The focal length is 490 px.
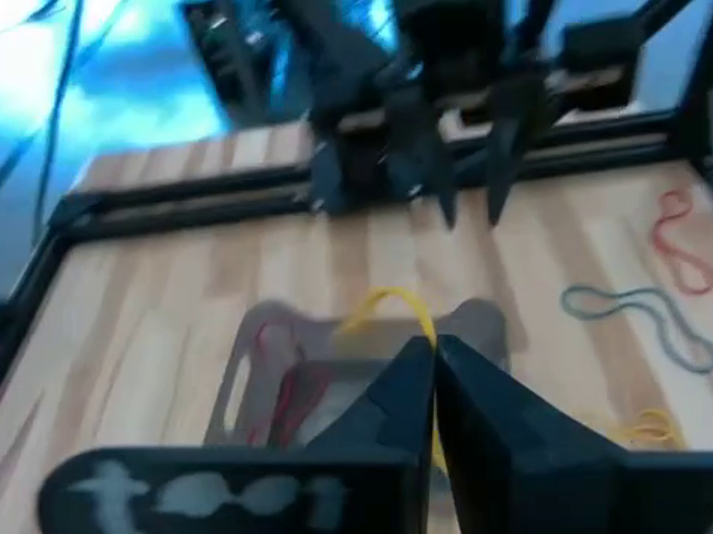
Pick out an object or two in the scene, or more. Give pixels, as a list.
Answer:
- yellow band (391,311)

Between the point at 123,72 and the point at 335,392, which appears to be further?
the point at 123,72

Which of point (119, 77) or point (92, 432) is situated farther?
point (119, 77)

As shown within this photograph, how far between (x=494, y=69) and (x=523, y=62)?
0.053 ft

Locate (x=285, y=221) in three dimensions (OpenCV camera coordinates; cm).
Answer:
(-8.0, -5.2, 56.9)

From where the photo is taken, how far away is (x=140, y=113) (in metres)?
2.709

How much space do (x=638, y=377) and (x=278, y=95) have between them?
7.129 ft

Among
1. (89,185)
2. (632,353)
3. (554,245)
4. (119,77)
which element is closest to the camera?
(632,353)

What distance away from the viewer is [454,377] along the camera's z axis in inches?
3.30

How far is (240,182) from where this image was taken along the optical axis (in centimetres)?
60.9

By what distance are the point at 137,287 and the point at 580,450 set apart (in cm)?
54.8

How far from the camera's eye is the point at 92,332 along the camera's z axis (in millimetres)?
506

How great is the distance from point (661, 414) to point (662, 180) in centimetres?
28.4

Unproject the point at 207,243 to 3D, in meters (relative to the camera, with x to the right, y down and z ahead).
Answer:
(-0.167, -0.026, 0.566)

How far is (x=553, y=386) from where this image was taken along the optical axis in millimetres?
381

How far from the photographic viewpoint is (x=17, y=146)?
267.7 centimetres

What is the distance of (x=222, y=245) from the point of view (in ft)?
1.841

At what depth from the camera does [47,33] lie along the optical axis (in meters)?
3.719
